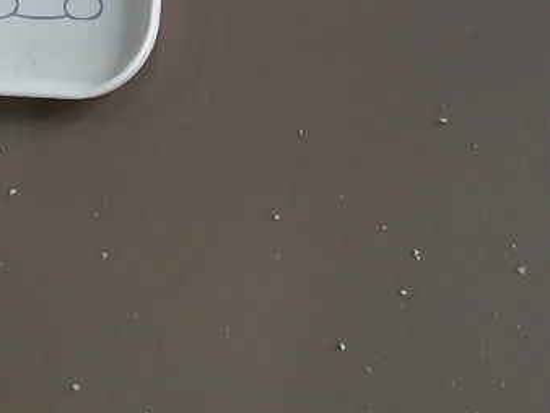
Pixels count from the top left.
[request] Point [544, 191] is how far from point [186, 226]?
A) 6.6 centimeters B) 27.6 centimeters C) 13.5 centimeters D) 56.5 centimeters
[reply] C
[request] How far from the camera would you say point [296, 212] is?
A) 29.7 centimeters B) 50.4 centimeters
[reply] A
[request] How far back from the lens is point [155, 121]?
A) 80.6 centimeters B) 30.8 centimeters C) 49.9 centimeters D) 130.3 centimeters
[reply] B
